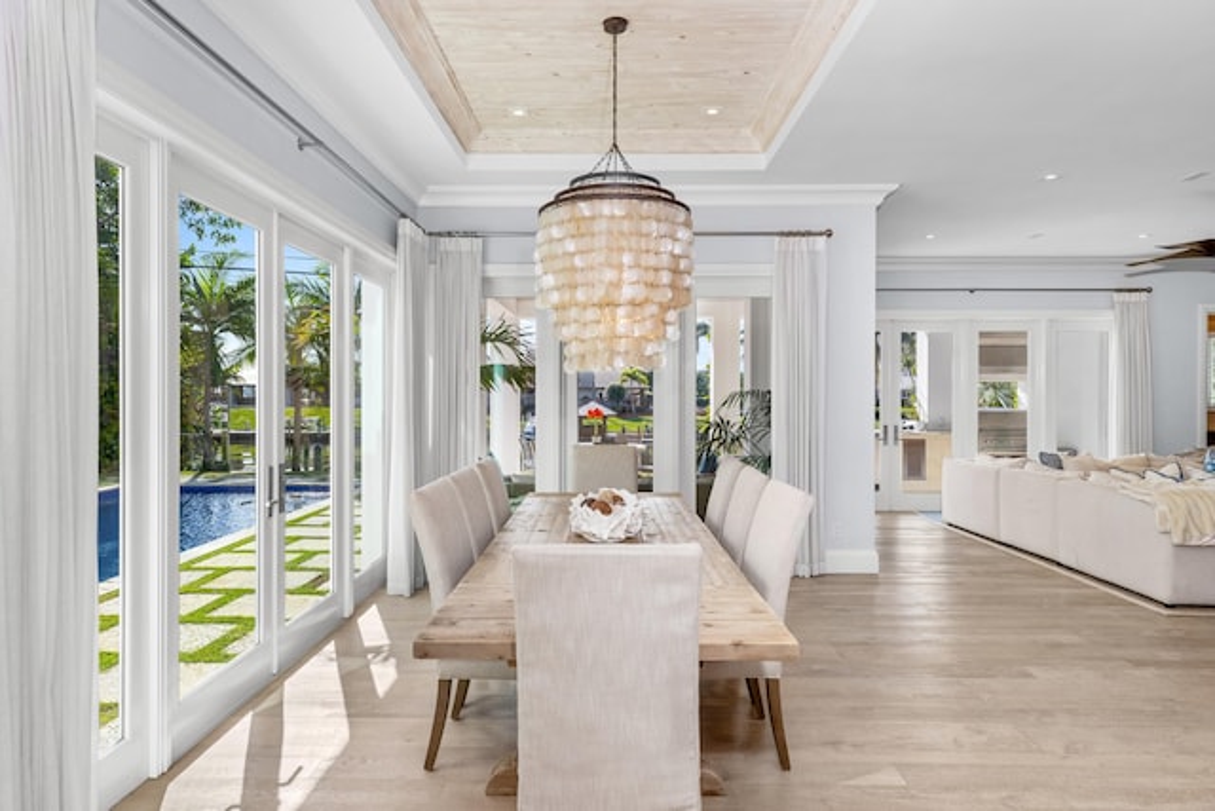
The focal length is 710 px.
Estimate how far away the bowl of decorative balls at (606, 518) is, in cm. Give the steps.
Edge pixels: (568, 516), (643, 516)
Actual span ~ 30.0 cm
Span in pixels = 643 - 568 = 75 px
Depth = focal length * actual span / span in pixels = 710 * 30.0 / 75 = 284.0 cm
